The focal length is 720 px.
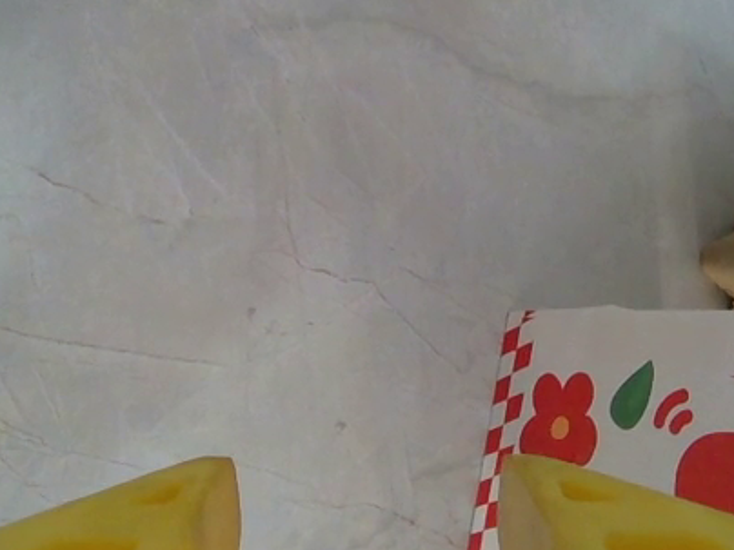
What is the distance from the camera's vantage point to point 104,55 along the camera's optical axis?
0.257 meters

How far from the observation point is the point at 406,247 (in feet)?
1.033

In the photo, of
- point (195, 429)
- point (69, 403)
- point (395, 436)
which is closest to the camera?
point (69, 403)

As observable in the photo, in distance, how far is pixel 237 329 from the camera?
27.8cm

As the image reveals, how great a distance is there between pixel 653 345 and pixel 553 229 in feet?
0.356

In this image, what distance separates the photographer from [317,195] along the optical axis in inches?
11.64

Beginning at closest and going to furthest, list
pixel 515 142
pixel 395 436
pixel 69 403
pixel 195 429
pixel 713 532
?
pixel 713 532 → pixel 69 403 → pixel 195 429 → pixel 395 436 → pixel 515 142

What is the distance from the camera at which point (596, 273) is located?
1.204 ft

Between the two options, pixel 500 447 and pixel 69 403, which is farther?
pixel 500 447

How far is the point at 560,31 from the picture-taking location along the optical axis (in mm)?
364

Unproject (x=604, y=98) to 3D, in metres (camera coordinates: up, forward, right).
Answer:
(0.094, 0.376, 0.127)

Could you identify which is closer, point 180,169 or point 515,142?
point 180,169

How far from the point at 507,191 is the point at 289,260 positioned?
0.118 meters

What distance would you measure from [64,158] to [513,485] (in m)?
0.215

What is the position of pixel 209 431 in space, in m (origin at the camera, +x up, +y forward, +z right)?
(-0.058, 0.272, -0.059)

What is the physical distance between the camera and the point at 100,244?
255mm

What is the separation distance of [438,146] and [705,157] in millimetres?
187

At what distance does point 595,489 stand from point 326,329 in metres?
0.219

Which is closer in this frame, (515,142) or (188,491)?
(188,491)

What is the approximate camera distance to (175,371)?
26.6cm

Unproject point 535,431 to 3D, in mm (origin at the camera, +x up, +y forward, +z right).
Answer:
(-65, 303, 70)

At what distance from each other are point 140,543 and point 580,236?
1.063ft

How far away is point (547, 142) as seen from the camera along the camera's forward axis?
1.167 ft
